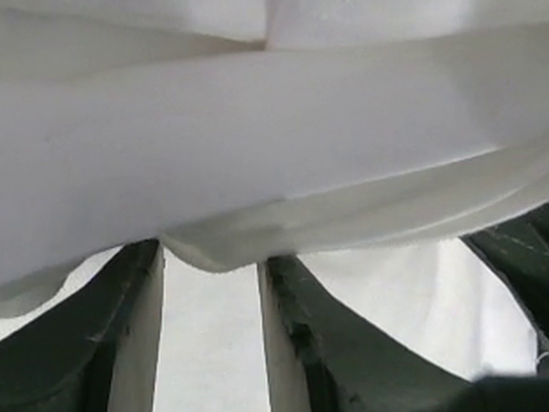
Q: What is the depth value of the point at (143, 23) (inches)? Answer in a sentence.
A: The point at (143, 23) appears at a camera distance of 5.2 inches.
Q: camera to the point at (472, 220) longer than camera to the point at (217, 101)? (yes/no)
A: Yes.
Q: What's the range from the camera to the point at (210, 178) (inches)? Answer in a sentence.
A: The depth at the point at (210, 178) is 5.5 inches.
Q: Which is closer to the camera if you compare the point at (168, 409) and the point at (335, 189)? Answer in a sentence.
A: When the point at (168, 409) and the point at (335, 189) are compared by distance to the camera, the closer is the point at (335, 189).
